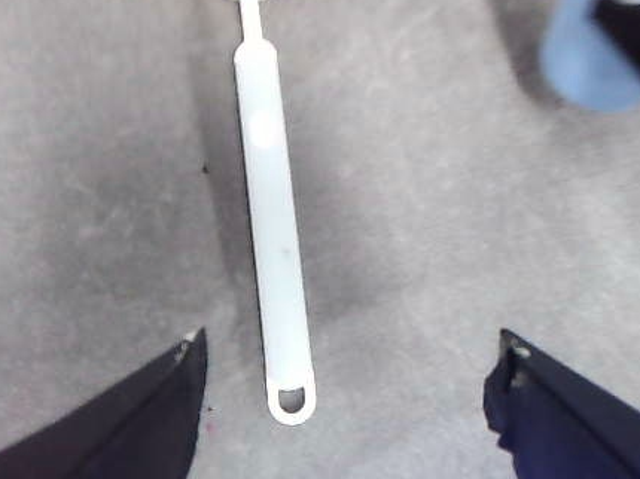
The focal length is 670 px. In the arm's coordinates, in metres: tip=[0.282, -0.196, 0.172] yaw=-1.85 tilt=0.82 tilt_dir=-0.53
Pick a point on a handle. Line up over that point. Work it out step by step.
Handle: at (289, 372)
Where the gripper would land: (249, 458)
Gap right in the image ~ 0.014 m
Gap up in the image ~ 0.032 m
Image right, in the arm's axes = (cos(yaw), sin(yaw)) = (cos(-1.85), sin(-1.85)) = (-0.276, -0.961)
Image up, in the arm's axes = (-sin(yaw), cos(yaw)) = (0.961, -0.276)
Move = gap right * image right + gap up * image up = 0.014 * (-0.276, -0.961) + 0.032 * (0.961, -0.276) = (0.027, -0.022) m
New position = tip + move = (0.282, -0.196) + (0.027, -0.022) = (0.309, -0.218) m
Distance to move = sqrt(0.027**2 + (-0.022)**2) = 0.035 m
Lined up before moving (within 0.02 m)? 0.035 >= 0.02, so no
